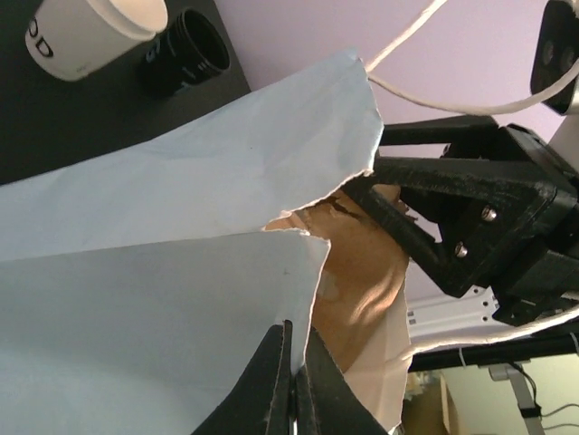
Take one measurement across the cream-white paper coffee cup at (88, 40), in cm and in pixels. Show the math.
True size: about 12.3 cm
Edges: (25, 40), (149, 40)
Apparent size = 149 - 25 = 124 px
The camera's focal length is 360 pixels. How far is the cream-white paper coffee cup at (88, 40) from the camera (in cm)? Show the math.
Depth = focal length * true size / apparent size = 360 * 12.3 / 124 = 35.7 cm
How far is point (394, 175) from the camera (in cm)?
15.7
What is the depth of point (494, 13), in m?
0.612
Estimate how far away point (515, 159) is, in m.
0.164
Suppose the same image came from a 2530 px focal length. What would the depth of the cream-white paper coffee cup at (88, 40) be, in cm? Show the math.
Depth = focal length * true size / apparent size = 2530 * 12.3 / 124 = 251.0 cm
